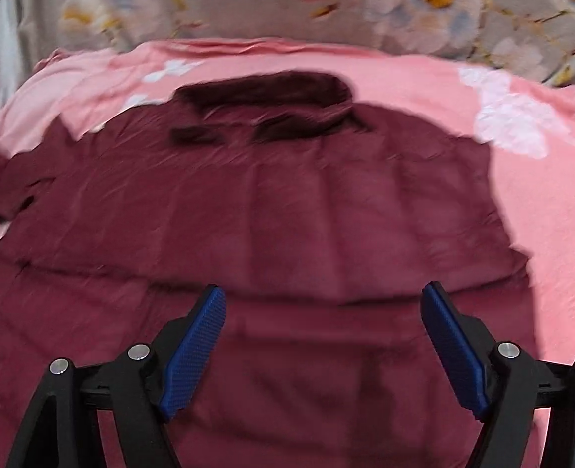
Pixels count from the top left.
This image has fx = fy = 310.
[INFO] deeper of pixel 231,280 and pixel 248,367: pixel 231,280
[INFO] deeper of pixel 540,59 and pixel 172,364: pixel 540,59
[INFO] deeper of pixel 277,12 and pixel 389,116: pixel 277,12
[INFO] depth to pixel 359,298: 7.0 inches
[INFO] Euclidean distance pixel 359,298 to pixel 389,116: 8.9 inches
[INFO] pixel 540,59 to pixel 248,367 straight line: 26.6 inches
